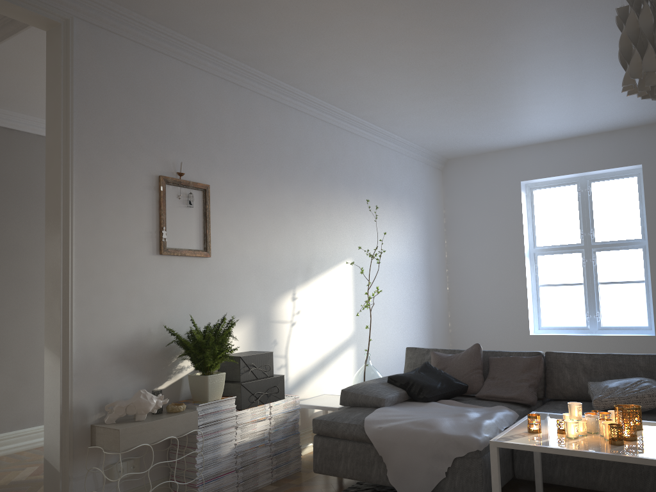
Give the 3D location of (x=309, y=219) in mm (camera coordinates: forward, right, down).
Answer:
(4583, -147, -287)

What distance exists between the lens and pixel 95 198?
9.85 ft

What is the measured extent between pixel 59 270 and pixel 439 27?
8.45ft

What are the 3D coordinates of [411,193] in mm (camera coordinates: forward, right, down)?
(6179, 909, -666)

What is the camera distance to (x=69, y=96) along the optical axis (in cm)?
291

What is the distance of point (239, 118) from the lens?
13.1 ft

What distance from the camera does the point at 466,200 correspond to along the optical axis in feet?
22.1

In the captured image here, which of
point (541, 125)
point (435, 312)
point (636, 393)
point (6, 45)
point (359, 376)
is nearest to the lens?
point (636, 393)

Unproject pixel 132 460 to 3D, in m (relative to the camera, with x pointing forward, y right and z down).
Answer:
(3.03, -1.05, 1.10)

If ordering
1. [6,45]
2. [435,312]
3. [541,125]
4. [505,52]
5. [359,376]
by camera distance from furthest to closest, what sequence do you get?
[435,312] → [541,125] → [359,376] → [505,52] → [6,45]

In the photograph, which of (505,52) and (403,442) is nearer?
(403,442)

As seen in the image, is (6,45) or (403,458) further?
(6,45)

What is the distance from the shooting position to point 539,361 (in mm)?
3909

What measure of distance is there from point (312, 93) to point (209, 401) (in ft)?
8.33

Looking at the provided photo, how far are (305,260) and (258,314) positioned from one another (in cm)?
70

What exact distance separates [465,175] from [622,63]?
5.03 metres

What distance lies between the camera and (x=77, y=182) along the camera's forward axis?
2920mm

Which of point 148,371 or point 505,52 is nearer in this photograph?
point 148,371

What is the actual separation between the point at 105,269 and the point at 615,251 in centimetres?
520

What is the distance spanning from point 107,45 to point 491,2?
2.15 m

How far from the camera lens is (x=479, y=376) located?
159 inches

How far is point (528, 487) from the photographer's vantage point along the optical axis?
336 centimetres

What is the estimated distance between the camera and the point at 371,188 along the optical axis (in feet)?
17.9
